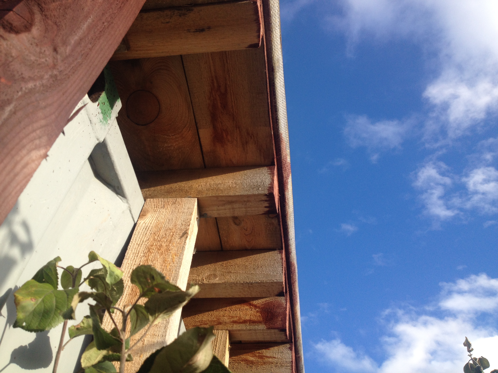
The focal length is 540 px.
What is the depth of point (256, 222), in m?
1.177
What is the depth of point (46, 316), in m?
0.579
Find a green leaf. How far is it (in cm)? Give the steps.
Location: (41, 306)
Edges: (17, 313), (77, 291)
Span in the image = sqrt((77 - 17)^2 + (313 - 291)^2) = 64 px
Real span ≈ 6.9 cm
Depth = focal length * real span / span in the image = 540 * 6.9 / 64 = 58.2 cm
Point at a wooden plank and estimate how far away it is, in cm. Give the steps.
Location: (217, 189)
Edges: (138, 182), (277, 194)
Span in the image = sqrt((277 - 138)^2 + (194 - 182)^2) = 140 px
Real span ≈ 26.7 cm
Depth = focal length * real span / span in the image = 540 * 26.7 / 140 = 103.0 cm
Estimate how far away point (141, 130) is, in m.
1.035
